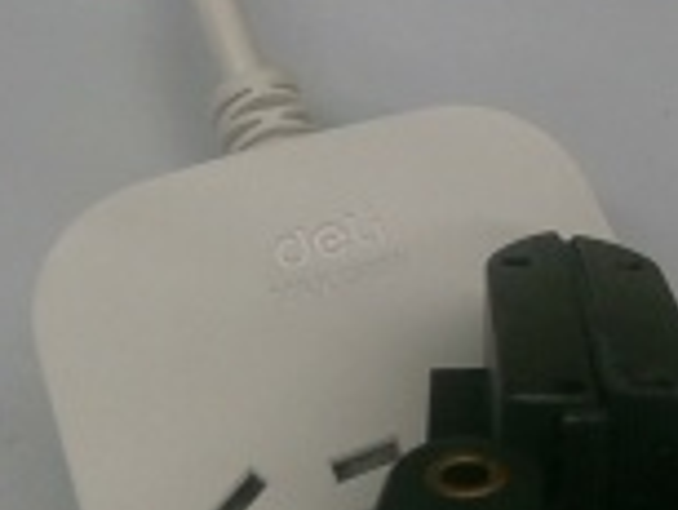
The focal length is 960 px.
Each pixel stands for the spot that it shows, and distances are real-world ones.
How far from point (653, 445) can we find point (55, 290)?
69mm

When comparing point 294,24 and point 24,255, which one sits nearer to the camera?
point 24,255

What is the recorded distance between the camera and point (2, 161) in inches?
5.88

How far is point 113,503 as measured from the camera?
101 mm

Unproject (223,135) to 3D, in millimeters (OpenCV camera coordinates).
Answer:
(-16, -17, 137)

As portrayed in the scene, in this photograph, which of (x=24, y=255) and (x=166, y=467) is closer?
(x=166, y=467)

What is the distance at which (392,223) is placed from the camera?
0.12m

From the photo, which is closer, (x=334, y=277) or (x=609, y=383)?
(x=609, y=383)

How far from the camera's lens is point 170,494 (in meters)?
0.10

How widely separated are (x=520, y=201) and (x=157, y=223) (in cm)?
4.4

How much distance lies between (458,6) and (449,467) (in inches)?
4.57

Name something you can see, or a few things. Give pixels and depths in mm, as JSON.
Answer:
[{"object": "white rounded plastic power strip", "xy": [276, 330], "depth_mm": 111}]

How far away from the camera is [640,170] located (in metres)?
0.16

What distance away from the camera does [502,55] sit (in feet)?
0.55

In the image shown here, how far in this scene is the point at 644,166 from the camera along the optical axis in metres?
0.16

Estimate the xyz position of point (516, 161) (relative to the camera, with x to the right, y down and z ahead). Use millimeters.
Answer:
(24, -12, 125)

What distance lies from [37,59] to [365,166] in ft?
0.21

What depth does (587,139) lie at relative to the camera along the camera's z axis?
0.16 metres
